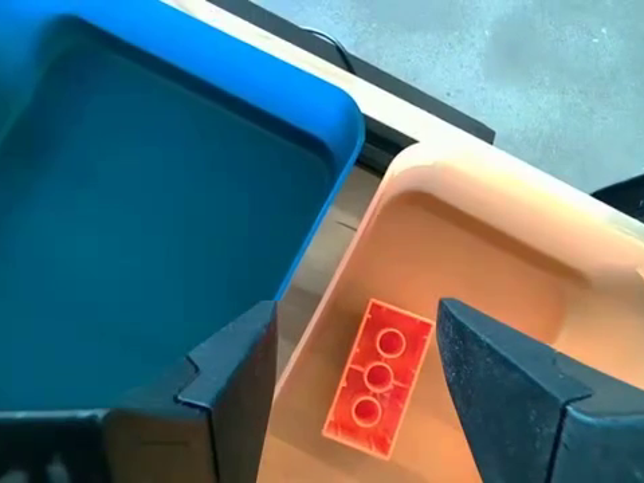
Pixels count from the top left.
Do you think pixel (301,177) or pixel (639,128) is closer to the camera? pixel (301,177)
what's the real distance pixel (338,381) to pixel (152,232)
In cm, please. 12.3cm
Between pixel (134,297) and pixel (625,377), which is nearer the lens? pixel (625,377)
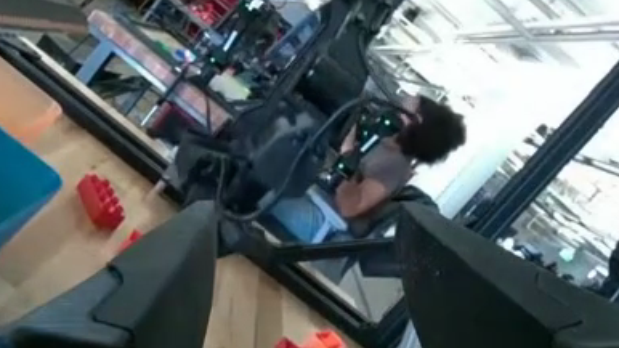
Do you think pixel (113,218) or pixel (504,140) is closer to the camera? pixel (113,218)
what's the real distance pixel (504,140) to pixel (137,291)
In cm, please. 459.8cm
Between pixel (10,13) and pixel (302,103), which is nearer the lens? pixel (302,103)
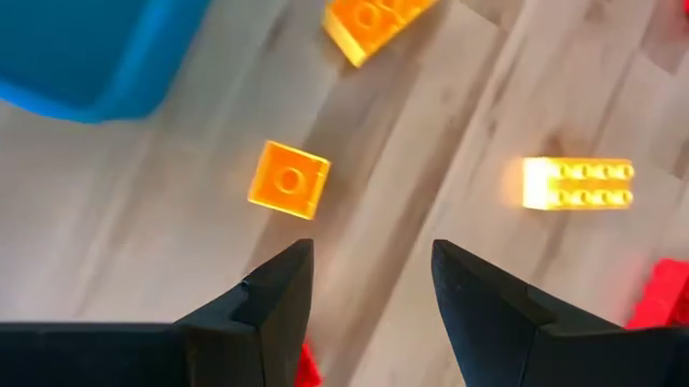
Do you think pixel (22,178) or pixel (100,111) is closer to the camera? pixel (100,111)
what's the real distance pixel (262,72) to pixel (387,228)
In cm, please. 11.6cm
Between pixel (558,258) and pixel (262,72), which is nearer the lens? pixel (262,72)
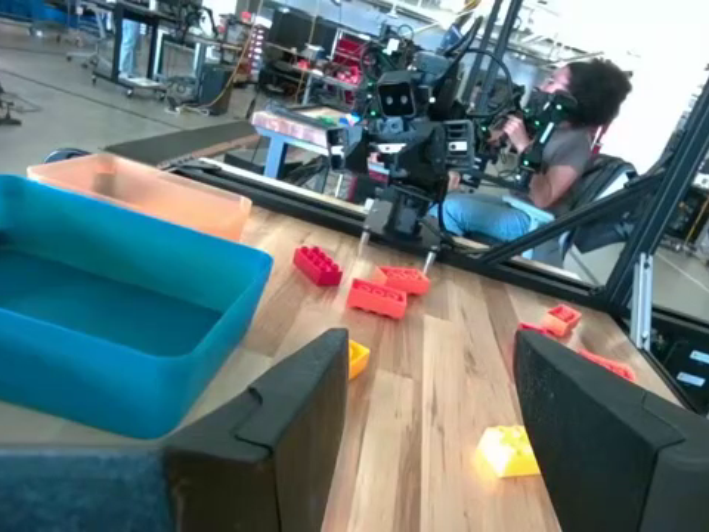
Do you think pixel (142,48) or pixel (387,284) is closer to the camera? pixel (387,284)
what's the real distance pixel (699,432) to pixel (142,48)
In cm, please. 578.0cm
Between pixel (238,266) and pixel (699,432), which is nearer the lens? pixel (699,432)
